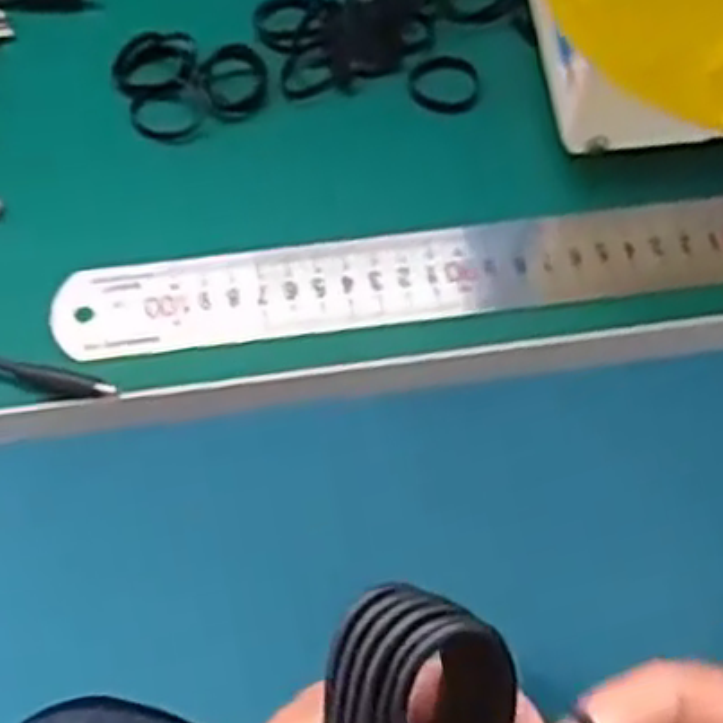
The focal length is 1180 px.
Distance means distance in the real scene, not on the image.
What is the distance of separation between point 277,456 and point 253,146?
4.747 feet

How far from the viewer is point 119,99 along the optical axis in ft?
1.560

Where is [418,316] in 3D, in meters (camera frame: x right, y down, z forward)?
(0.020, -0.015, 0.415)

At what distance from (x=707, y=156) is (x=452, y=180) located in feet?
0.302

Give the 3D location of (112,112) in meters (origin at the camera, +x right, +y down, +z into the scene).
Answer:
(-0.096, -0.094, 0.473)

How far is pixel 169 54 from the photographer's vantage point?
47.6 centimetres

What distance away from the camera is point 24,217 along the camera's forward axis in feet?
1.453

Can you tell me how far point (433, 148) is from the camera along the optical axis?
0.463m

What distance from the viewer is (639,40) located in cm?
33.3

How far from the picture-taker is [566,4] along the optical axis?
0.315m

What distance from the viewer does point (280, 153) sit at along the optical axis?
0.467 metres

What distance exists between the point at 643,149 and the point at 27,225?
0.222 meters

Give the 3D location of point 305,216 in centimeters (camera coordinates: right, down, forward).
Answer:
(-2.1, -5.4, 45.6)

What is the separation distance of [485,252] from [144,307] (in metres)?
0.121

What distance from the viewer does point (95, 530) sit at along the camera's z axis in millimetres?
1793

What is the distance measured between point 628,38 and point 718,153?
103 millimetres

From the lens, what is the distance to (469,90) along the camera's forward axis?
0.466 metres
